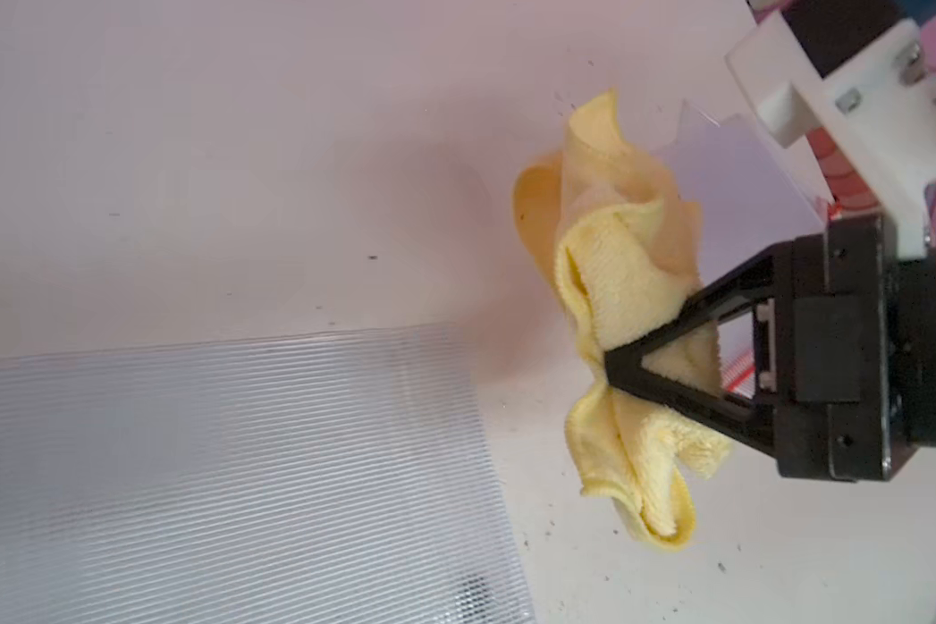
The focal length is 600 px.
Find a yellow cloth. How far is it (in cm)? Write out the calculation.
Pixel: (621, 265)
Opposite edges: (582, 105), (684, 545)
Size in pixels = √((684 - 582)² + (545 - 105)²) = 452 px
True size ≈ 16.8 cm
Distance = focal length × true size / size in pixels = 600 × 16.8 / 452 = 22.3 cm
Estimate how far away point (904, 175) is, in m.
0.18
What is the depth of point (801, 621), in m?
0.41
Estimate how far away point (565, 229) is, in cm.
21.3
